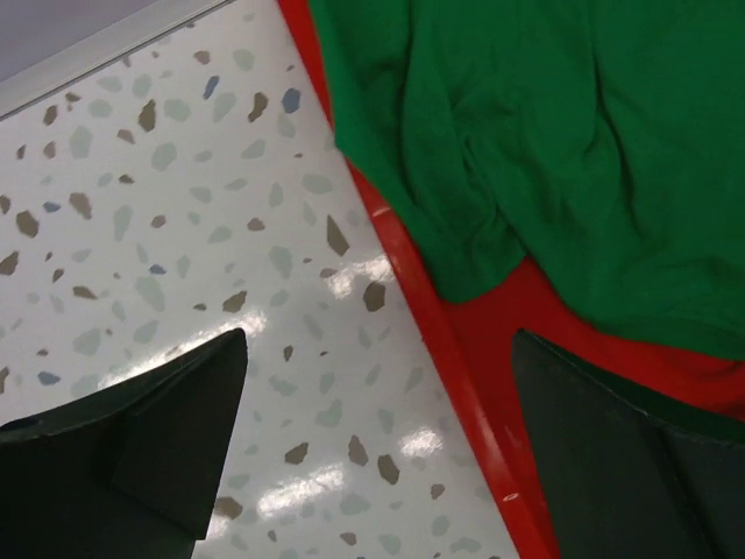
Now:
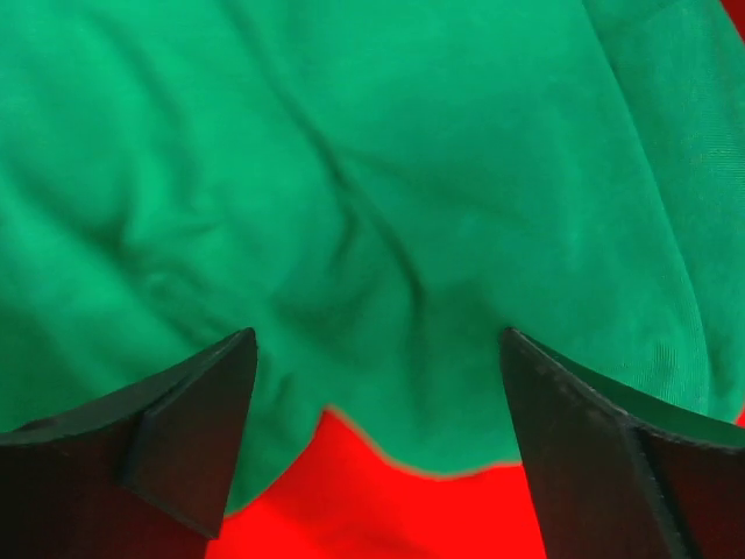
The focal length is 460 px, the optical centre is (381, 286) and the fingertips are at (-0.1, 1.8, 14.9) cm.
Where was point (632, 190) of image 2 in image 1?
out of view
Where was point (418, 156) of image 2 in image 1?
[655, 109]
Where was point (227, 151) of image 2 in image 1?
[541, 71]
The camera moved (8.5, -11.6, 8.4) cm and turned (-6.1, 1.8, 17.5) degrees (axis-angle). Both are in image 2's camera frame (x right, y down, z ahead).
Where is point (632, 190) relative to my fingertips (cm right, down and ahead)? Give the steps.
In image 1: out of view, so can't triangulate
Estimated depth: about 15.3 cm
Right of the camera = (x - centre x) * depth / focal length = (632 - 381) * 15.3 / 460 = 8.3 cm
Down from the camera = (y - centre y) * depth / focal length = (190 - 286) * 15.3 / 460 = -3.2 cm
Offset = (right, down, depth) - fingertips = (8.3, -3.2, 15.3) - (-0.1, 1.8, 14.9) = (8.4, -5.0, 0.4) cm
Between the fingers? no
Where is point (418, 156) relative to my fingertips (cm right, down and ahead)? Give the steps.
In image 1: (655, 109)
Lens distortion: small
Without the rotation = (655, 109) rotated by (6.1, -1.8, -17.5) degrees = (575, -23)
Disparity in y = -23 - 156 = -179 px
Pixels from centre = -23 - 286 = -309 px
Depth = (focal length * move down - pixels from centre * move ahead) / disparity = (460 * (-11.6) - (-309) * 8.4) / (-179) = (-5336 - (-2595.6)) / (-179) = -2740.4 / (-179) = 15.3 cm
Right of the camera = (x - centre x) * depth / focal length = (418 - 381) * 15.3 / 460 = 1.2 cm
Down from the camera = (y - centre y) * depth / focal length = (156 - 286) * 15.3 / 460 = -4.3 cm
Offset = (right, down, depth) - fingertips = (1.2, -4.3, 15.3) - (-0.1, 1.8, 14.9) = (1.3, -6.1, 0.4) cm
Between the fingers? no
